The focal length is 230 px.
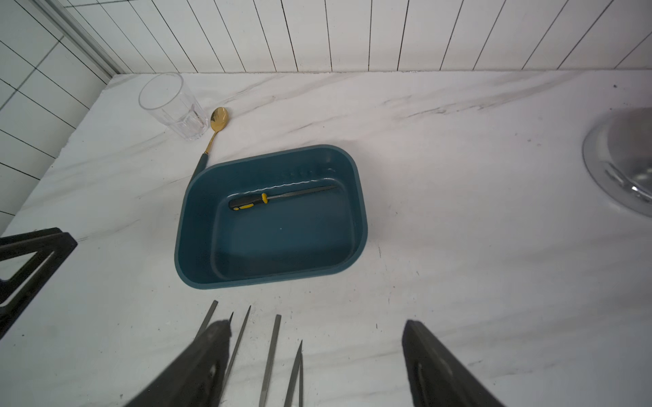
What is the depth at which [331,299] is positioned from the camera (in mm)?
303

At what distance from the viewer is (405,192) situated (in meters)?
0.343

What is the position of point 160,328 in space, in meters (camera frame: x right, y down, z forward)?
(-0.229, 0.169, 0.331)

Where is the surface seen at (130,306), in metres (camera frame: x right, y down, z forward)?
(-0.291, 0.149, 0.354)

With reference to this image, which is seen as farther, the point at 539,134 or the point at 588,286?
the point at 539,134

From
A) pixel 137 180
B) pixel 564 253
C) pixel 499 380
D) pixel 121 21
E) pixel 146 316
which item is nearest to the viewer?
pixel 499 380

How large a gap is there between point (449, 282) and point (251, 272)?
268 mm

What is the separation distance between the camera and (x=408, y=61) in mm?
448

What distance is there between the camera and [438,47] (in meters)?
0.413

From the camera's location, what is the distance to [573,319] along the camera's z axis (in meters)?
0.250

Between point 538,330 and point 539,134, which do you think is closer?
point 538,330

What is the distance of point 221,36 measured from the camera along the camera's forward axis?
496 millimetres

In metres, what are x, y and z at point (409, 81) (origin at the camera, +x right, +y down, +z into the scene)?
(0.176, -0.218, 0.438)

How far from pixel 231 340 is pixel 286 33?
1.739 feet

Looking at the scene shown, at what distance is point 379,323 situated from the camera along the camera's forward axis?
281 millimetres

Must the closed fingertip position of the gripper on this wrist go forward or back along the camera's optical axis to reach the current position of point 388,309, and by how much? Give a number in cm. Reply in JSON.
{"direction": "forward", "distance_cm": 19.1}

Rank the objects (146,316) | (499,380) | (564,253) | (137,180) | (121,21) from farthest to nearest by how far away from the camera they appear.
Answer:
(121,21), (137,180), (146,316), (564,253), (499,380)

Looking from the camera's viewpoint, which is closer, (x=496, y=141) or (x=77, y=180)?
(x=496, y=141)

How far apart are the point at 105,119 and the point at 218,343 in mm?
735

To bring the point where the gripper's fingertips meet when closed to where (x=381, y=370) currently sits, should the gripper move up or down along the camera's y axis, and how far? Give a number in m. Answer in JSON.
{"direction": "down", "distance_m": 0.129}

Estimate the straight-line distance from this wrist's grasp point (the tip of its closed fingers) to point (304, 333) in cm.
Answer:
22.5

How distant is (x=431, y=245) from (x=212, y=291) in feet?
1.043

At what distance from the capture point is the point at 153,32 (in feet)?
1.702

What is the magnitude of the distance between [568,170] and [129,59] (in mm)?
939

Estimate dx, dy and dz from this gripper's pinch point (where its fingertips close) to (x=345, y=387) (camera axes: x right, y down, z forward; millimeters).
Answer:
(31, 147, 167)

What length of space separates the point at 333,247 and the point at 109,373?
353 mm

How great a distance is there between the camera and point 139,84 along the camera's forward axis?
1.985ft
